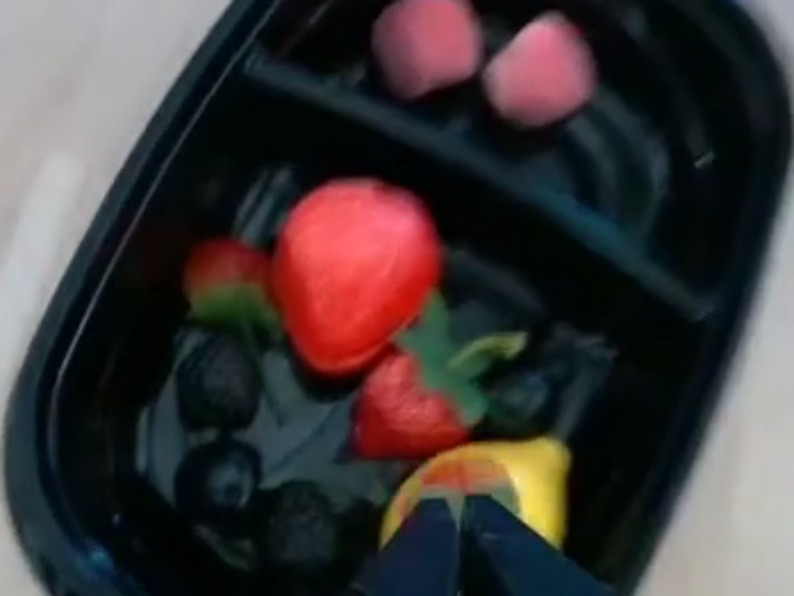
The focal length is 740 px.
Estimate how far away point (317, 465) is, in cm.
19.9
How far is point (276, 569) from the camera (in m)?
0.184
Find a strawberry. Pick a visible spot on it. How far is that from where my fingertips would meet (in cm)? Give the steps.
Where the fingertips would meet: pixel (457, 532), depth ≈ 11.0 cm
Strawberry: pixel (360, 249), depth ≈ 18.5 cm
Ahead = object depth - fingertip depth = 18.5 - 11.0 = 7.5 cm
Right of the fingertips ≈ -1.7 cm
Down from the fingertips ≈ -5.8 cm
Distance = √(ahead² + right² + down²) = √(7.5² + (-1.7)² + (-5.8)²) = 9.6 cm
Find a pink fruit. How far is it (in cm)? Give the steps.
Location: (424, 30)
Opposite edges: (379, 58), (476, 21)
Span in the image = √((476 - 379)² + (58 - 21)²) = 104 px
Real span ≈ 3.2 cm
Distance = focal length × real span / span in the image = 740 × 3.2 / 104 = 22.8 cm
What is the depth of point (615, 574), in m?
0.175
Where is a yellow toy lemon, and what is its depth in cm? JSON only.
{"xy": [515, 472], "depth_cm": 18.3}
